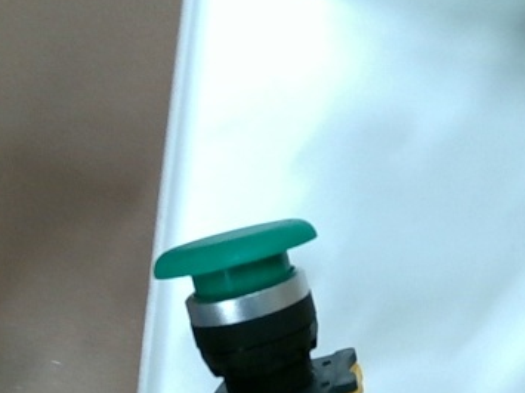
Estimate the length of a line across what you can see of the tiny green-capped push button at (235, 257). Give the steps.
True size ≈ 1.4 cm
Endpoints: (229, 232), (245, 292)
Apparent size = √((245 − 229)² + (292 − 232)²) = 62 px
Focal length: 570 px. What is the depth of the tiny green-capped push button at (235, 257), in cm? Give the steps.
Distance = focal length × true size / apparent size = 570 × 1.4 / 62 = 12.9 cm
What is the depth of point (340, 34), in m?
0.225
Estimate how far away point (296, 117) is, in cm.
22.8
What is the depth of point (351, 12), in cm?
22.4
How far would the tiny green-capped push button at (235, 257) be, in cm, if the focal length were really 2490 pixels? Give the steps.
Distance = focal length × true size / apparent size = 2490 × 1.4 / 62 = 56.2 cm
